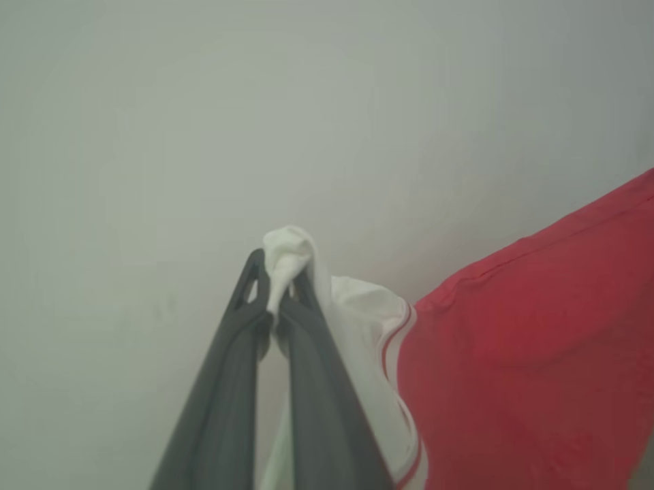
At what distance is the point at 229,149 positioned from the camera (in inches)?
10.64

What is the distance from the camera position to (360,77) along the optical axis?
0.972 ft

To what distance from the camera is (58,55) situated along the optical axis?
8.37 inches

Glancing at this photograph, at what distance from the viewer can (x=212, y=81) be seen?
0.254m

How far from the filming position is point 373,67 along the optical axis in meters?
0.298

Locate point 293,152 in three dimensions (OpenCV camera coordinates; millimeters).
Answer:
(-29, -82, 290)

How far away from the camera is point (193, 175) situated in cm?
26.5

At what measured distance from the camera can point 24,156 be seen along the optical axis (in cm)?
21.8

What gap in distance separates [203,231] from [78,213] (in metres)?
0.099

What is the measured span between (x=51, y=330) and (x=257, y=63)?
11.10 inches

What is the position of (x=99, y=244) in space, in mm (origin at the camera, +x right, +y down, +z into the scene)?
(-184, 0, 250)

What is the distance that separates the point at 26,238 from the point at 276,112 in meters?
0.226

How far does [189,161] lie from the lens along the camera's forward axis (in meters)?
0.261

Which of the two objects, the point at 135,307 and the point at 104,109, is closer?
the point at 104,109

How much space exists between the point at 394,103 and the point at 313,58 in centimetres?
9.5

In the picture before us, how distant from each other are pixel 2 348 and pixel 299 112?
320 millimetres

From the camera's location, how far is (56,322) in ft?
0.826

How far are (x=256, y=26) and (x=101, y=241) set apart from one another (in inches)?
8.50

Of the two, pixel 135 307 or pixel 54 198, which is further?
pixel 135 307

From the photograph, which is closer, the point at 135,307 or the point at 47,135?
the point at 47,135

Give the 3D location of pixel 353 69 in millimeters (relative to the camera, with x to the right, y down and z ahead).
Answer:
(23, -155, 292)
